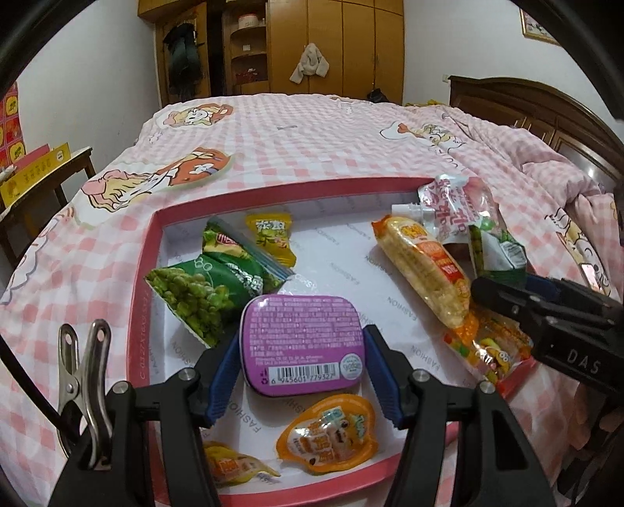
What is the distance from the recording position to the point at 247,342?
0.10 metres

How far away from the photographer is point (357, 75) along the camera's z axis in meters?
2.03

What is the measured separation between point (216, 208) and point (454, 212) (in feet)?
0.58

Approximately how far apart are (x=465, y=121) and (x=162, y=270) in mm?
1270

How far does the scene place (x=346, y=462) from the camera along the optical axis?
0.08 metres

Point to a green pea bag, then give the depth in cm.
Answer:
(202,288), 10.7 cm

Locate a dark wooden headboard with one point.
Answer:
[545, 110]

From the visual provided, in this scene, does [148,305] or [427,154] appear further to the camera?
[427,154]

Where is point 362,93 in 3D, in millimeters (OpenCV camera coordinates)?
(698, -2011, 2190)

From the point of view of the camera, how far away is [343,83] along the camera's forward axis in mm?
2089

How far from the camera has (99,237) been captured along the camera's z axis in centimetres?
15.8

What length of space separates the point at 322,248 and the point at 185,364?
0.12 m

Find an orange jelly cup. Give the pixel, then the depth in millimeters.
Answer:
(331, 432), 82 millimeters

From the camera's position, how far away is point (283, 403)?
4.01 inches

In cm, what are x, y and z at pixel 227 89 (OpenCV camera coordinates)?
(-93.2, -221.3, 227.3)

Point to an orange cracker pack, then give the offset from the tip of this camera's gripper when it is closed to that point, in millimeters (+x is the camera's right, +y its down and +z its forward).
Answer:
[424, 268], offset (75, -33, 2)

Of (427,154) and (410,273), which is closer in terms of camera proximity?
(410,273)

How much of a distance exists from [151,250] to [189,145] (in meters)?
0.52

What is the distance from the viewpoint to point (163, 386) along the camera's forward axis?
0.07 metres

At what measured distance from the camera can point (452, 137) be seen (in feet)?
1.71

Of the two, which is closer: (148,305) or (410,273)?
(148,305)

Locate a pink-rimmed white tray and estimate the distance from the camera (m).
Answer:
(139, 280), 0.110 m

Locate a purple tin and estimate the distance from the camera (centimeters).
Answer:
[303,344], 10.1 centimeters
